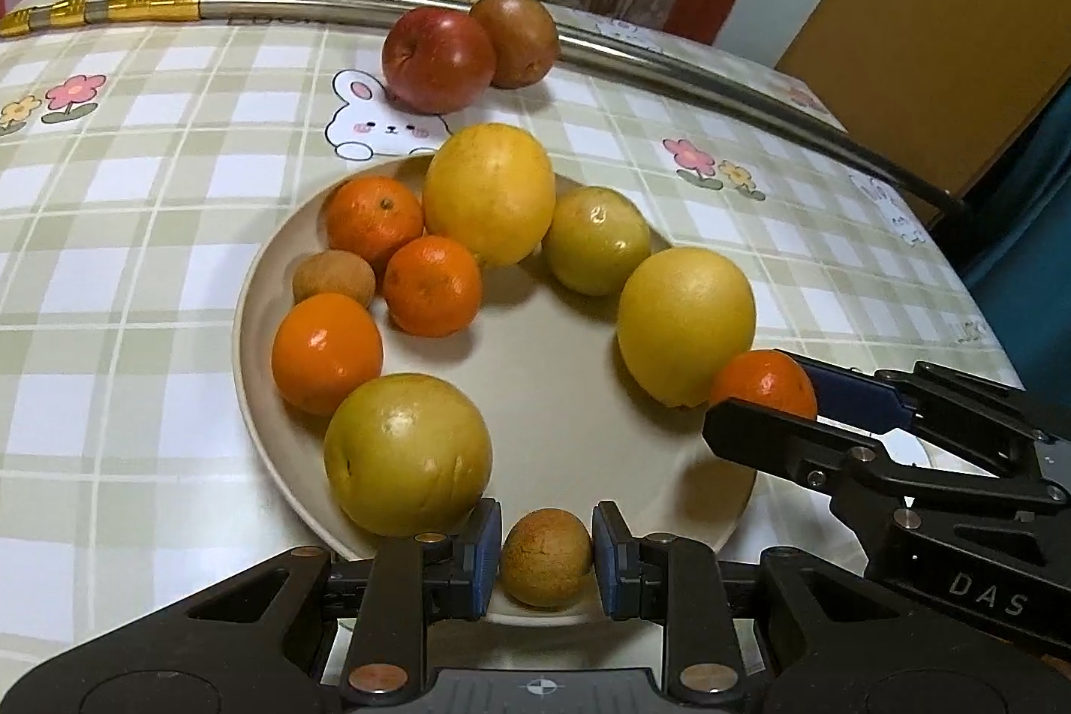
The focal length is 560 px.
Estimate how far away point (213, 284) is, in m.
0.190
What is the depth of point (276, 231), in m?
0.177
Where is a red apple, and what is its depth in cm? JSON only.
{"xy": [438, 54], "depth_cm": 24.9}
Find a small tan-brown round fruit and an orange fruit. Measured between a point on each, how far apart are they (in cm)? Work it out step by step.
Small tan-brown round fruit: pixel (546, 549), depth ≈ 13.7 cm
Orange fruit: pixel (326, 352), depth ≈ 15.4 cm
Difference across the image ≈ 8.1 cm
Depth difference = 15.4 - 13.7 = 1.7 cm
Total distance = √(difference across the image² + depth difference²) = √(8.1² + 1.7²) = 8.3 cm
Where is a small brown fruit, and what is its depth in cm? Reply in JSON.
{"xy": [521, 30], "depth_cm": 28.6}
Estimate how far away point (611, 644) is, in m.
0.172
